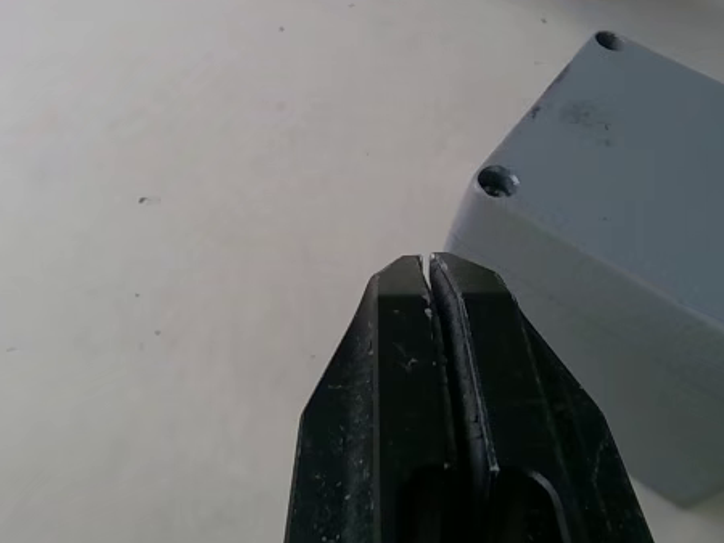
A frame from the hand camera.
Prompt: Can you tell me which is farther away, the surface at (625, 355) or the surface at (230, 246)?
1. the surface at (625, 355)
2. the surface at (230, 246)
Response: 2

Prompt: Determine whether the surface at (145, 57) is positioned farther from the camera than the surface at (723, 127).
1. Yes
2. No
Response: 1

Prompt: How far does the surface at (723, 127) sit from the lid at (719, 188) (m)? Round it.
Response: 0.02 m

